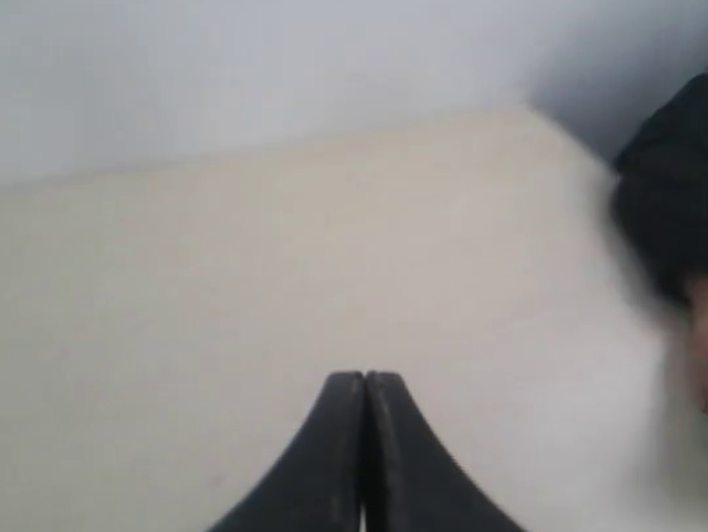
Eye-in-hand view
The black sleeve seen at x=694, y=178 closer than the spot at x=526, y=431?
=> Nope
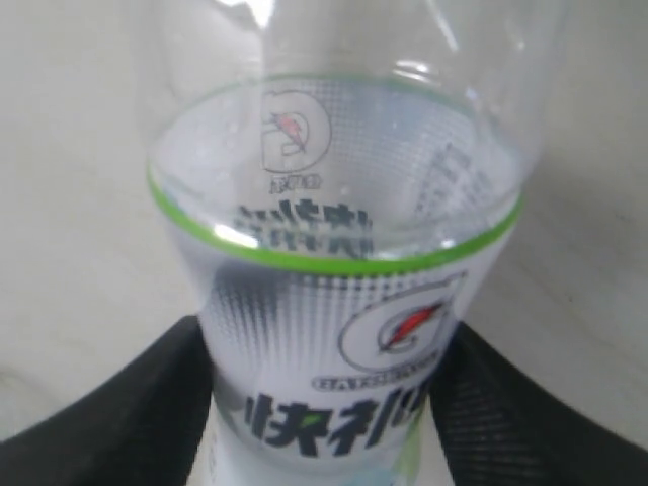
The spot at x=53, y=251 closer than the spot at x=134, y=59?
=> Nope
